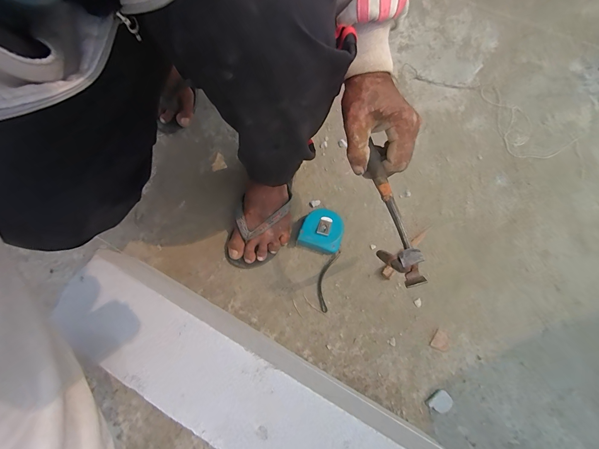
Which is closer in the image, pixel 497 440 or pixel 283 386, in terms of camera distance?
pixel 283 386

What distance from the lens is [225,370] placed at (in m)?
0.334

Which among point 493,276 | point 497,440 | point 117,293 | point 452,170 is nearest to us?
point 117,293

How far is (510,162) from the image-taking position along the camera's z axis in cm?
62.2

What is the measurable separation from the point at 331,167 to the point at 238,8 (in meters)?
0.488

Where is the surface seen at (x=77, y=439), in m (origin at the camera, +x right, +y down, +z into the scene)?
(-0.200, 0.193, 0.271)

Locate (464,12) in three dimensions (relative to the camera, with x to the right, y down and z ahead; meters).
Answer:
(0.401, -0.517, 0.733)

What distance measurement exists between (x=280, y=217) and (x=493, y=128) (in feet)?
1.644

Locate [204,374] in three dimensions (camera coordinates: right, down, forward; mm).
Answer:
(-106, 167, 335)

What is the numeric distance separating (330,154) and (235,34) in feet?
1.610

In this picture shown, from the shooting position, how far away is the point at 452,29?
73.5 centimetres

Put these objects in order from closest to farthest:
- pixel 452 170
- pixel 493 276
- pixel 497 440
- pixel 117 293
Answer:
pixel 117 293 → pixel 497 440 → pixel 493 276 → pixel 452 170

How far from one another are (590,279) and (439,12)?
68.3cm

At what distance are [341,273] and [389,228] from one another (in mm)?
131

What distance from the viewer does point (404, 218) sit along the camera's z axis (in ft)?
1.948

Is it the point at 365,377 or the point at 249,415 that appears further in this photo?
the point at 365,377

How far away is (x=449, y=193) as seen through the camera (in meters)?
0.606

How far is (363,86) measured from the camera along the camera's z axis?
1.069ft

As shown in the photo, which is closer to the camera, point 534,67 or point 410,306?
point 410,306

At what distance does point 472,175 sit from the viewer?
61.8 cm

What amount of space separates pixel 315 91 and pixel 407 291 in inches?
17.37

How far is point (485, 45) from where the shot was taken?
71.1 cm

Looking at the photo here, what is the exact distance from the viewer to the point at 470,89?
0.680m
